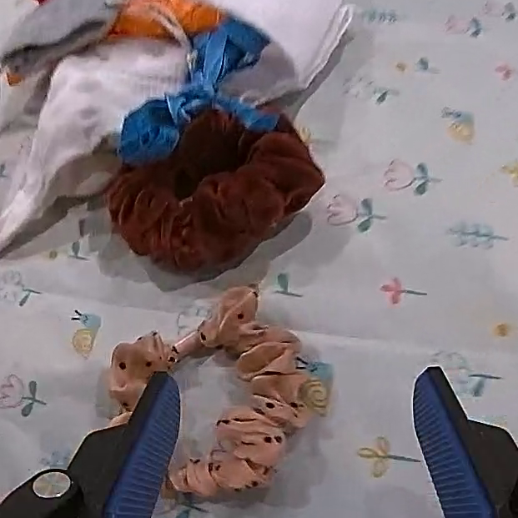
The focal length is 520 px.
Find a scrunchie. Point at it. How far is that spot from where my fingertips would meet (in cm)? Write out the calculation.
Where the fingertips would meet: at (301, 398), depth ≈ 12.9 cm
Scrunchie: at (198, 208), depth ≈ 19.1 cm
Ahead = object depth − fingertip depth = 19.1 − 12.9 = 6.2 cm
Right of the fingertips ≈ -3.8 cm
Down from the fingertips ≈ -5.4 cm
Distance = √(ahead² + right² + down²) = √(6.2² + (-3.8)² + (-5.4)²) = 9.1 cm
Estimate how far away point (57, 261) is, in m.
0.219
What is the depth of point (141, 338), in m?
0.190
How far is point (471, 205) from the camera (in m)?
0.208
